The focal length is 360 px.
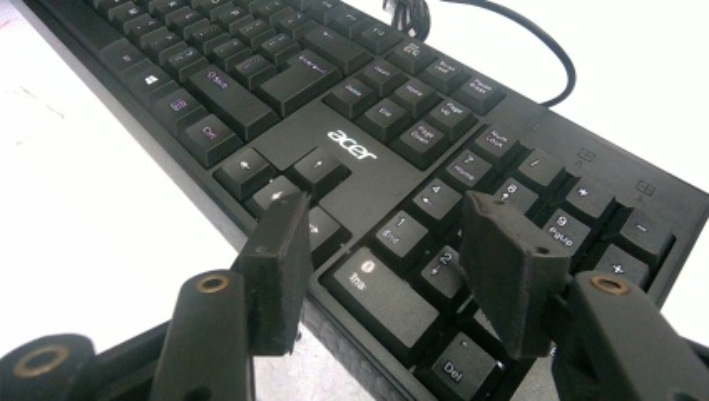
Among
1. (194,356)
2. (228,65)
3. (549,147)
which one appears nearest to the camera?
(194,356)

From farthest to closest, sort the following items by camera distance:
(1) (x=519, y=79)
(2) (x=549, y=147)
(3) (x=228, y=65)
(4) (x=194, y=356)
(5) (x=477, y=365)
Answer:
(1) (x=519, y=79) > (3) (x=228, y=65) > (2) (x=549, y=147) > (5) (x=477, y=365) > (4) (x=194, y=356)

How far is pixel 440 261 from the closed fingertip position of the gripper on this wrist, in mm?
21

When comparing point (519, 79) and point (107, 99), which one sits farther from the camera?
point (519, 79)

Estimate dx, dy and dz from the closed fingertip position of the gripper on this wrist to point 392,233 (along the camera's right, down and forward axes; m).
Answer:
(0.004, 0.002, 0.007)

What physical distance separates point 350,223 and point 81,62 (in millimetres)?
167

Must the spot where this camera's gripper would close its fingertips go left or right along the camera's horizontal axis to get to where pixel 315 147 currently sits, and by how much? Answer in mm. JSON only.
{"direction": "left", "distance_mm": 24}

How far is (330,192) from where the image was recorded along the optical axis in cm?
13.2

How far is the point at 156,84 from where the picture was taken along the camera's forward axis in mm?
162

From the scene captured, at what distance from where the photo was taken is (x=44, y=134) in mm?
170

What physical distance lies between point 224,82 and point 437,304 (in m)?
0.129

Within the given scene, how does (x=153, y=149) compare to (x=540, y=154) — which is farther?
(x=153, y=149)

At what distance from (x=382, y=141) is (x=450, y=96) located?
4.2cm

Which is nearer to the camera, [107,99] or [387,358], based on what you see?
[387,358]

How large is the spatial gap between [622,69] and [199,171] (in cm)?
23.6

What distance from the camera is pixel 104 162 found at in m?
0.161

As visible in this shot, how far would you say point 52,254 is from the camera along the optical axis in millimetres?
135

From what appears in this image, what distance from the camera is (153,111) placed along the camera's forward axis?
0.155 m

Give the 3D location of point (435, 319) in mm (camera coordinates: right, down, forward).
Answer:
(24, 34, 104)

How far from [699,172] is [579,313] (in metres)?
0.162

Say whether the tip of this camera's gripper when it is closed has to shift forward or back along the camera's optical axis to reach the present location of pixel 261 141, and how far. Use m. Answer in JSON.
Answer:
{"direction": "forward", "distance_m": 0.034}

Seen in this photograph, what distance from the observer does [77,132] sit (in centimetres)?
17.2

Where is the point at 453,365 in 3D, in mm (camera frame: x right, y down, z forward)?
(27, 44, 97)

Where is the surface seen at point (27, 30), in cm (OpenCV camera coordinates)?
(-19.9, -10.4, 22.1)

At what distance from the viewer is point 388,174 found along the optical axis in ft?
0.449

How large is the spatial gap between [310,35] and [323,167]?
8.4cm

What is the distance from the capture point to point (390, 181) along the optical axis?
135 millimetres
